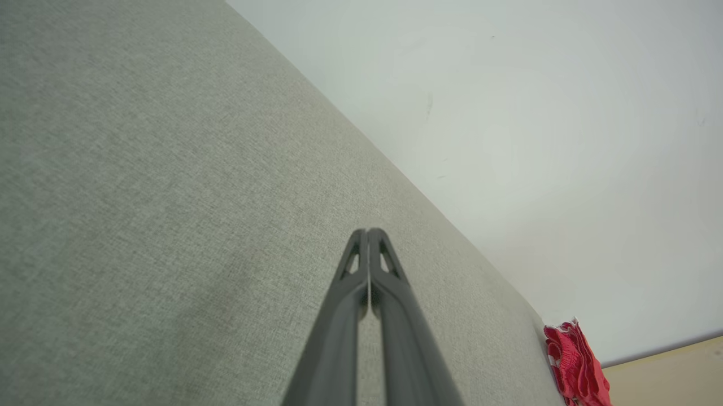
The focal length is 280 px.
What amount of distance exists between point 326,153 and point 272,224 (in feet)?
0.382

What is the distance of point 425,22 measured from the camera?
494 mm

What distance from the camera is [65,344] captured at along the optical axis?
9.2 centimetres

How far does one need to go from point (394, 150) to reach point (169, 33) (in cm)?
48.8

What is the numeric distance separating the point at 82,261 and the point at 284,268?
0.305 feet

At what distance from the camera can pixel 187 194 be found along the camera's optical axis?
152 millimetres

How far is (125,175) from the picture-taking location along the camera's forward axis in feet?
0.444

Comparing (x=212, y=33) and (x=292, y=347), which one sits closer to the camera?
(x=292, y=347)

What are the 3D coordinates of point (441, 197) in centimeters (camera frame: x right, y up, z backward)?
(21.1, -1.0, -71.2)

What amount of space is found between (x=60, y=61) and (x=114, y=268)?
124mm

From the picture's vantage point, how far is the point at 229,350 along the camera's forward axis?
0.424 feet

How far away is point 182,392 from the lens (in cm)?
11.0

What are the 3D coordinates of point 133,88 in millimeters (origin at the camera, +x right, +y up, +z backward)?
(-137, 64, -165)

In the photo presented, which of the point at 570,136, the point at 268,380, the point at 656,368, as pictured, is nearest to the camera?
the point at 268,380

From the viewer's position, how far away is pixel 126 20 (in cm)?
19.6

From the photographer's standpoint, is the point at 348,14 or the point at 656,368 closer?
the point at 348,14

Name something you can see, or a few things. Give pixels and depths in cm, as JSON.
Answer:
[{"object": "garment", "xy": [576, 363], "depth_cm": 42.1}]

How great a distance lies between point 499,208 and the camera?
712 mm
